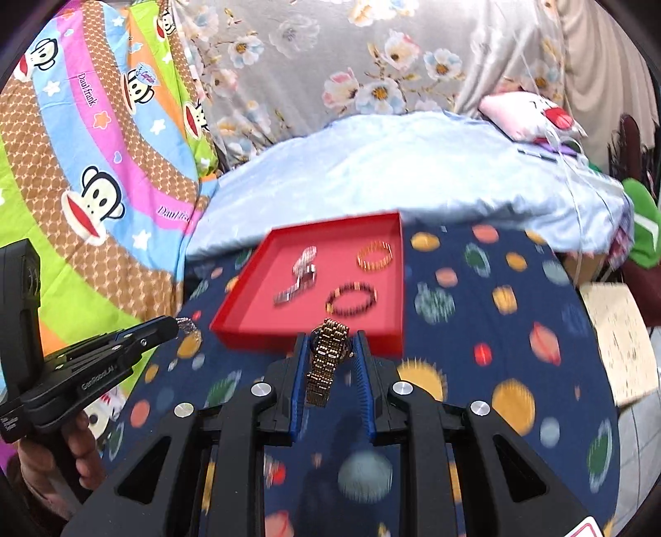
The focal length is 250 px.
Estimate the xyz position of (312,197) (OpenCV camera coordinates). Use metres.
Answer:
(-0.043, -0.182, 0.558)

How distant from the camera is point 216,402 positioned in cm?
27.2

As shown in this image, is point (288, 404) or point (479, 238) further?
point (479, 238)

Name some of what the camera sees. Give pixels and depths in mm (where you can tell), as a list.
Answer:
- tray [265,337]: 284 mm
- gold watch [329,363]: 125 mm
- chain [188,325]
- cardboard box [616,343]
- pink pillow [532,113]

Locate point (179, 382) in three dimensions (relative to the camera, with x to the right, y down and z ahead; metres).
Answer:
(-0.223, 0.153, 0.306)

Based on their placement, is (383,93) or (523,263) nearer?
(523,263)

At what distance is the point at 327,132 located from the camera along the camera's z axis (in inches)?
40.13

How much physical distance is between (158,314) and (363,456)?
0.495 m

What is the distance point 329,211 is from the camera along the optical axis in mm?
486

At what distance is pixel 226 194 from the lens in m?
0.775

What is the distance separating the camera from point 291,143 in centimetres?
104.8

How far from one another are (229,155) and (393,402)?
1360 mm

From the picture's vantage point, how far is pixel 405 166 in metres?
0.589

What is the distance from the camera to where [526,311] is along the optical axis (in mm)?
250

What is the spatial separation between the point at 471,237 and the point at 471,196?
0.097 m

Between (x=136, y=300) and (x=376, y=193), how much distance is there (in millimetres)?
565

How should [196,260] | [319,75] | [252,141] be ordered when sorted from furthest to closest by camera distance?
[252,141] > [319,75] > [196,260]

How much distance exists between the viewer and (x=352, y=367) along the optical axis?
27.0 cm
